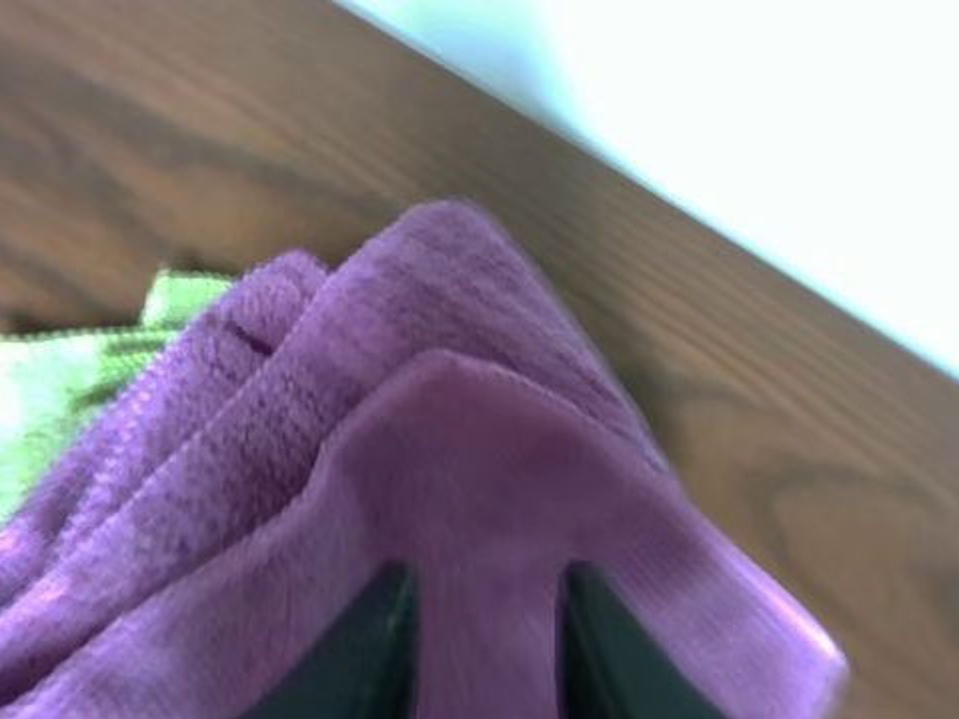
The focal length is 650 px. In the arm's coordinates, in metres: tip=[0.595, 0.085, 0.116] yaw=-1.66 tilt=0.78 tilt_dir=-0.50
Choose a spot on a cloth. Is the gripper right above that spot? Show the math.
Cloth: pixel (43, 379)
Going straight down, the gripper lands at: (339, 554)
Error right in the image ≈ -0.082 m
Error up in the image ≈ 0.045 m
Image right, in the arm's axes = (cos(yaw), sin(yaw)) = (cos(-1.66), sin(-1.66)) = (-0.089, -0.996)
Image up, in the arm's axes = (-sin(yaw), cos(yaw)) = (0.996, -0.089)
Move = error right × image right + error up × image up = -0.082 × (-0.089, -0.996) + 0.045 × (0.996, -0.089) = (0.052, 0.078) m
New position = tip + move = (0.595, 0.085) + (0.052, 0.078) = (0.647, 0.163) m
Distance to move = √(0.052² + 0.078²) = 0.094 m
Lined up (within 0.02 m)? 0.094 ≥ 0.02, so no
